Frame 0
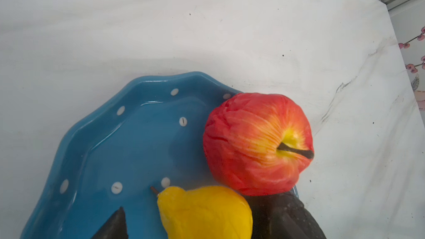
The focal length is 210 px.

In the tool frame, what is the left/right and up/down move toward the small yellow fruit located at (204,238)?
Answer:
2 millimetres right and 17 millimetres down should do it.
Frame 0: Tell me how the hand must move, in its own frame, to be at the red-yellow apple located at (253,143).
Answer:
30 millimetres right, 17 millimetres up and 32 millimetres forward in the gripper frame.
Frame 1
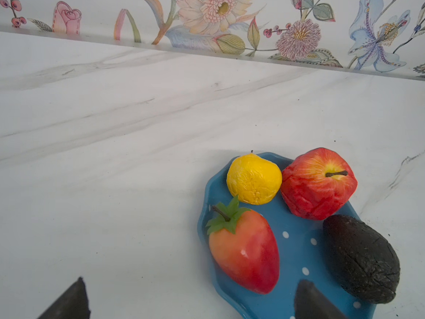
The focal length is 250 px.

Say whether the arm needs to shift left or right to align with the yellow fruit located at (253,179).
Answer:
From what I can see, right.
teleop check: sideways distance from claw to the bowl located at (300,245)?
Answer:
118 millimetres right, roughly.
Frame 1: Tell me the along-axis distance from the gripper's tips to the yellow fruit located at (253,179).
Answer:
150 millimetres ahead.
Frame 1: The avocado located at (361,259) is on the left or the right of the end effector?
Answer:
Right, as far as I can tell.
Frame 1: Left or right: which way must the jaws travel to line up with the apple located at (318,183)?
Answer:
right
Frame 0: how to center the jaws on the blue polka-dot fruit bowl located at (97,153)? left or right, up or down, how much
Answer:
It needs 64 millimetres left and 1 millimetre up.
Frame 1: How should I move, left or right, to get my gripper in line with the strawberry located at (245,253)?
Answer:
That's right.
